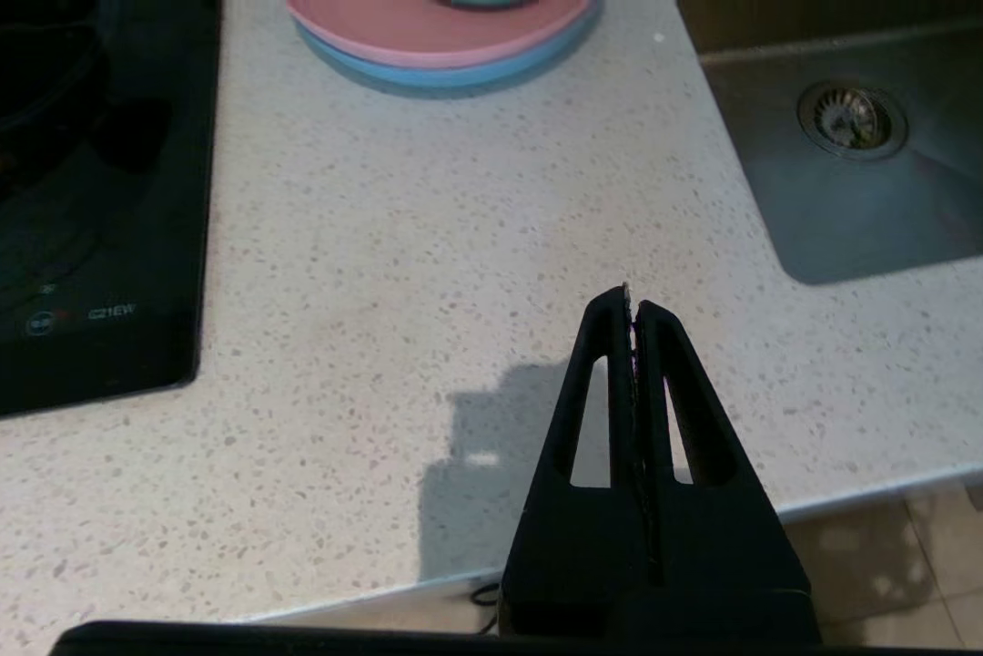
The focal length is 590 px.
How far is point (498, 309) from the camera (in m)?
0.304
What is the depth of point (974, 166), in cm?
61.6
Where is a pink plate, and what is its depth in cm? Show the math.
Location: (400, 33)
Edge pixels: (314, 34), (554, 34)
Apparent size = 554 - 314 = 240 px
Physical size ≈ 13.8 cm
Distance = focal length · physical size / apparent size = 590 · 13.8 / 240 = 33.9 cm
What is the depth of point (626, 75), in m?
0.373
